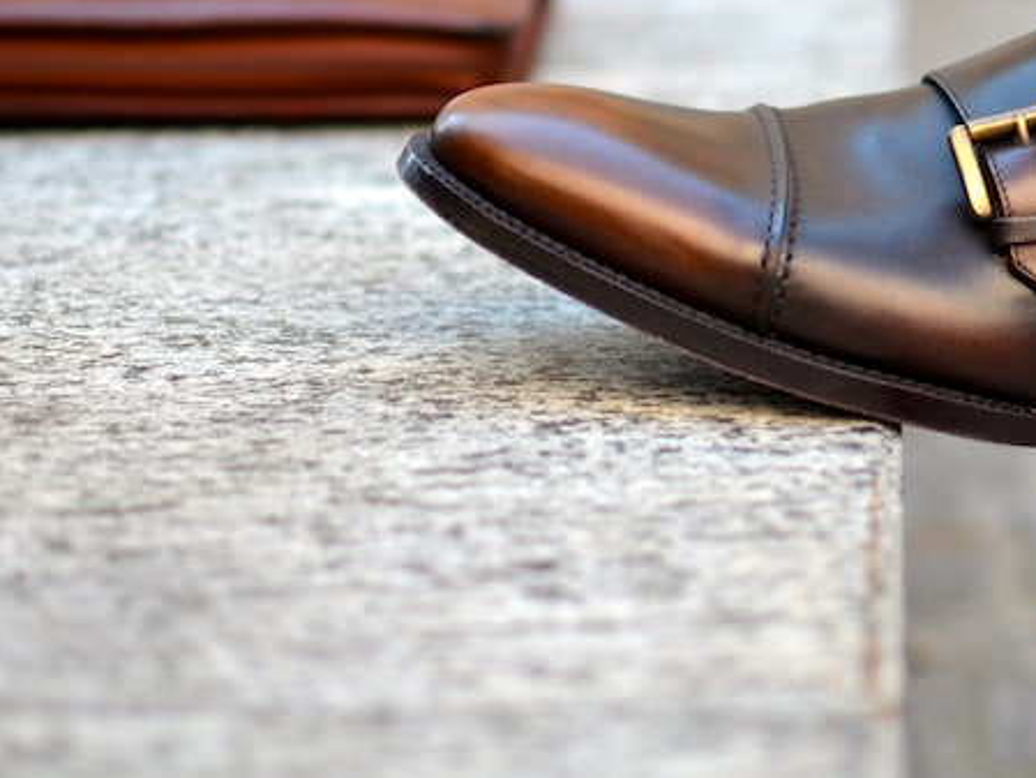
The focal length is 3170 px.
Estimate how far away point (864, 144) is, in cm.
83.2
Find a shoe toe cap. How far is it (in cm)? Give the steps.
Location: (624, 181)
Edge pixels: (439, 116), (767, 232)
Span in the image = sqrt((767 - 439)^2 + (232 - 116)^2) = 348 px
Actual span: about 8.8 cm
Distance from the camera = focal length * actual span / span in the image = 3170 * 8.8 / 348 = 80.2 cm
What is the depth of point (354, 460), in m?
0.784
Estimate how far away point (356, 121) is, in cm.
108.8
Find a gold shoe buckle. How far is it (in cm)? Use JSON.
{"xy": [1023, 137], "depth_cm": 81.1}
